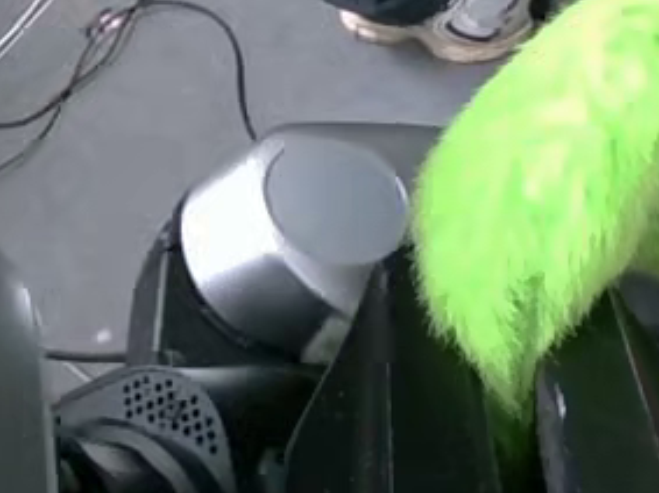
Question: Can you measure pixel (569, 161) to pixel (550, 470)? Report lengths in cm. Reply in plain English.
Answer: The estimated distance from pixel (550, 470) to pixel (569, 161) is 2.3 centimetres.

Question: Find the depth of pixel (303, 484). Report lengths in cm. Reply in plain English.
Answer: Seen from the camera, pixel (303, 484) lies at a depth of 6.6 centimetres.

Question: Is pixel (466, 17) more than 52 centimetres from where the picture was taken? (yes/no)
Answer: Yes.

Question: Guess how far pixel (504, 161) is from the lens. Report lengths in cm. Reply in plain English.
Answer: The range from the camera to pixel (504, 161) is 7.2 centimetres.

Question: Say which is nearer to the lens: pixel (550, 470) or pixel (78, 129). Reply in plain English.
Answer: Comparing pixel (550, 470) and pixel (78, 129), the smaller distance from the camera belongs to pixel (550, 470).

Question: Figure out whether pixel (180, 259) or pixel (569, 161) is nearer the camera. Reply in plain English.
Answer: Measured from the camera, the closer of pixel (569, 161) and pixel (180, 259) is pixel (569, 161).

